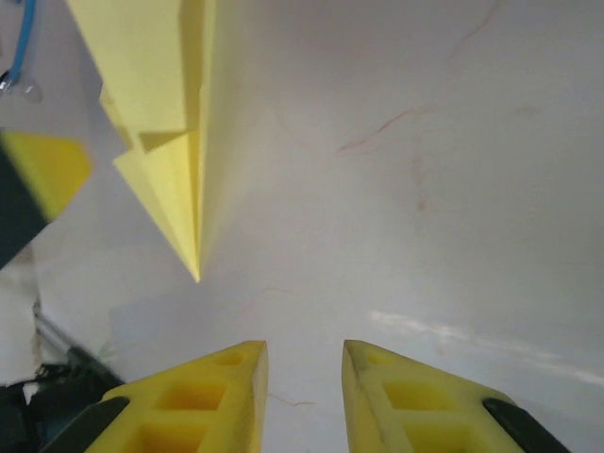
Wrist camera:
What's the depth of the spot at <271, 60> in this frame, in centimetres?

The camera sees the spot at <271, 60> at a depth of 18.5 centimetres.

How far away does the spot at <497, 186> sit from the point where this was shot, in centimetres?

The estimated depth of the spot at <497, 186> from the camera is 12.3 centimetres.

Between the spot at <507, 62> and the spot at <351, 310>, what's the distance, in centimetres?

The Euclidean distance from the spot at <507, 62> to the spot at <351, 310> measures 11.5 centimetres.

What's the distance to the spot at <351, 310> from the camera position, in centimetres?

In camera coordinates, the spot at <351, 310> has a depth of 17.2 centimetres.

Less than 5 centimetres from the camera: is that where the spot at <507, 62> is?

No

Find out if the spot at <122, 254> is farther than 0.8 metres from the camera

No

